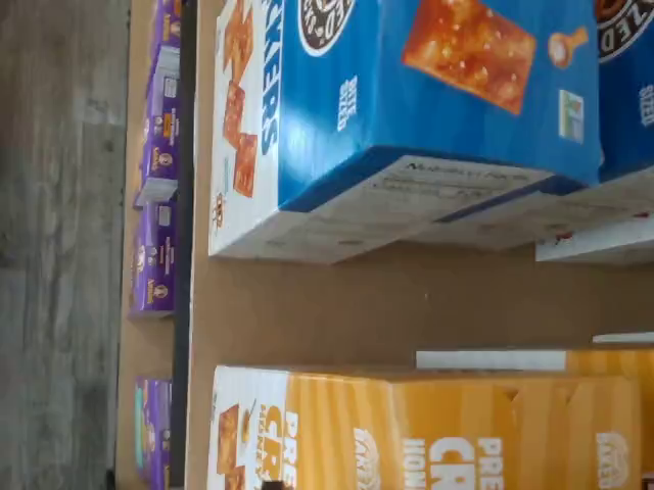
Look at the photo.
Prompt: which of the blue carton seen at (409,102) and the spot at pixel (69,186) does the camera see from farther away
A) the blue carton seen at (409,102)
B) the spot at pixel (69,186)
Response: B

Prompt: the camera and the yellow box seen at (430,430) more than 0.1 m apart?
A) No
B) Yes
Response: B

